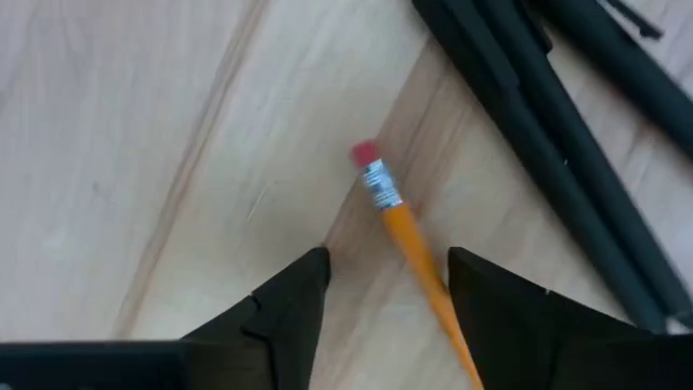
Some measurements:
* **distance camera to the surface at (x=355, y=128):** 7 cm.
* **distance between the orange pencil at (x=417, y=255) and the surface at (x=335, y=333):** 3 cm.
* **Euclidean the surface at (x=285, y=33)–the surface at (x=405, y=114):** 3 cm.
